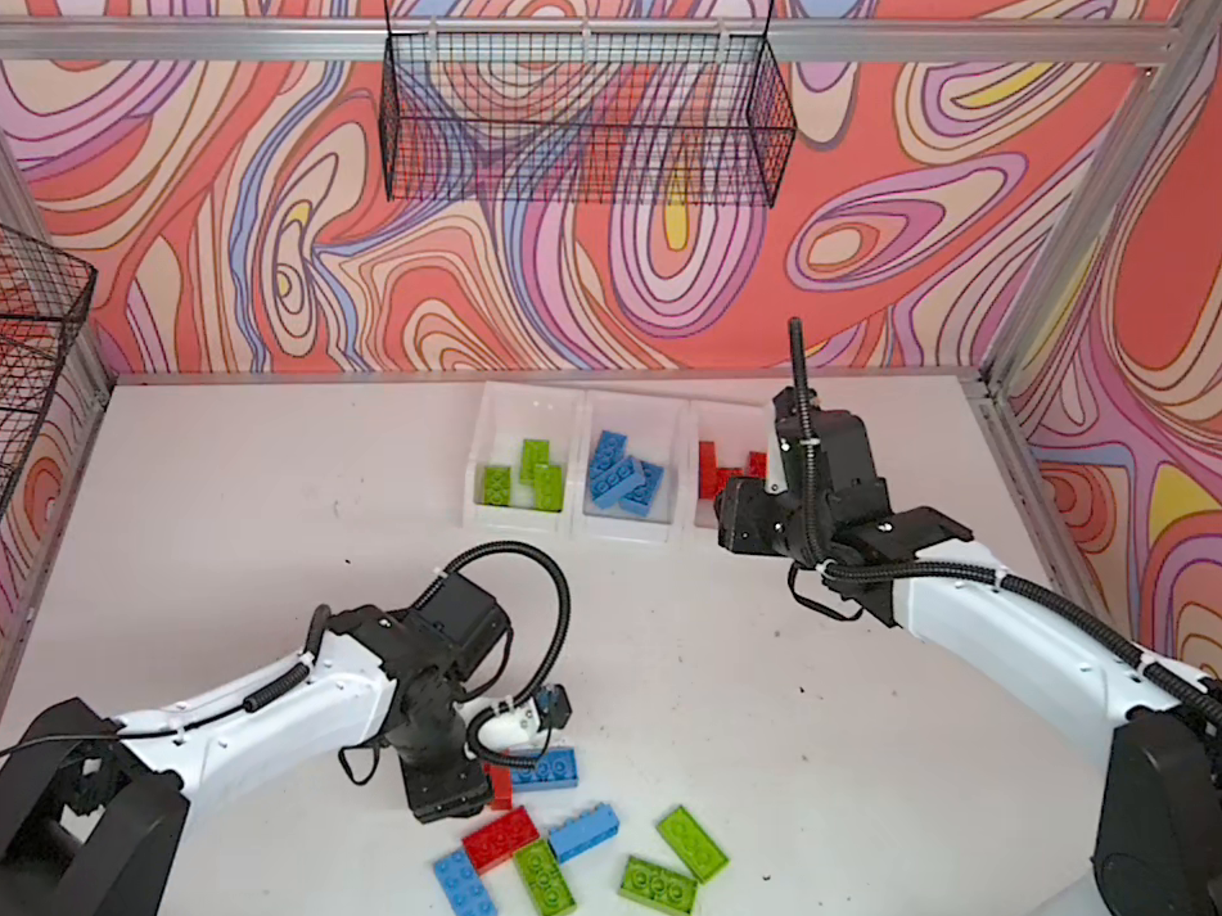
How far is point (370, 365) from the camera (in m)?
1.273
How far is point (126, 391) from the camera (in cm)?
124.2
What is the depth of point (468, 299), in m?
1.200
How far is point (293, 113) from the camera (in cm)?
101.1
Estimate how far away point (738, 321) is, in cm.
123.0
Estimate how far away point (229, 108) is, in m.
1.007
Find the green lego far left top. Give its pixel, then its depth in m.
(540, 472), 1.118 m
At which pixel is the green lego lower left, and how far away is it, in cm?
(548, 482), 111.2 cm
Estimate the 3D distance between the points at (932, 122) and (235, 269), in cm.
82.2
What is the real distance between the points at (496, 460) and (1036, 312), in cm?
71.2
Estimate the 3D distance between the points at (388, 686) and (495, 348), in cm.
72.2
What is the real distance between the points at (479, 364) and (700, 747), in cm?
59.1
